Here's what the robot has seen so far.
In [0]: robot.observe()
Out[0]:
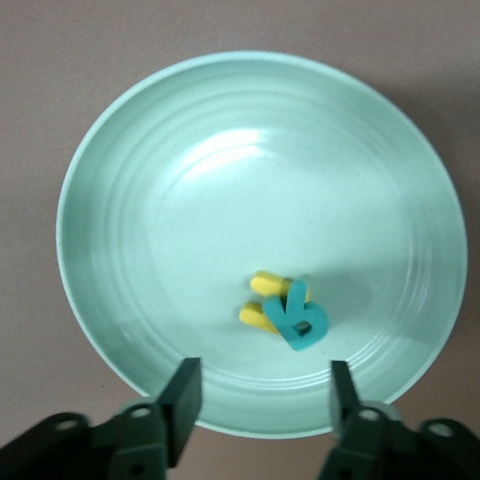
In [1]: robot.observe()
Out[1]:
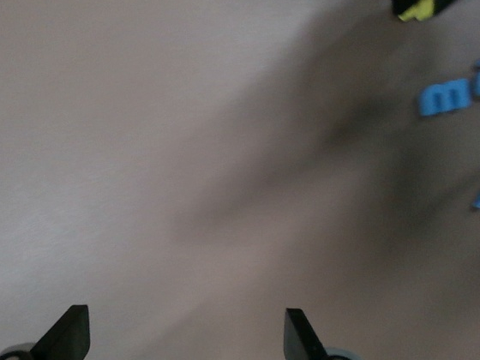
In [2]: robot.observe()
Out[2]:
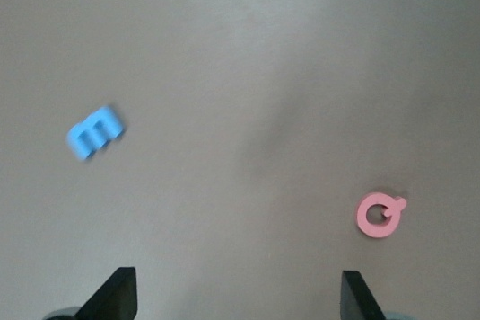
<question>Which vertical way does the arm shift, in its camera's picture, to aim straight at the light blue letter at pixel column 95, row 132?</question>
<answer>Up.</answer>
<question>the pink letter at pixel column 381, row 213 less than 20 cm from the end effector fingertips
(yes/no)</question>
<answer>Yes.</answer>
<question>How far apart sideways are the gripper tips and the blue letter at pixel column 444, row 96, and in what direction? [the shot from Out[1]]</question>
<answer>Right by 20.9 cm.</answer>
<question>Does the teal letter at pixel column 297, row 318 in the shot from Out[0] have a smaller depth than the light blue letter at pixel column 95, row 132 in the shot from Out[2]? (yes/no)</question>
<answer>Yes.</answer>
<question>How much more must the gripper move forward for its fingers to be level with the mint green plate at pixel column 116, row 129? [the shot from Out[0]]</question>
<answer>About 2.3 cm.</answer>
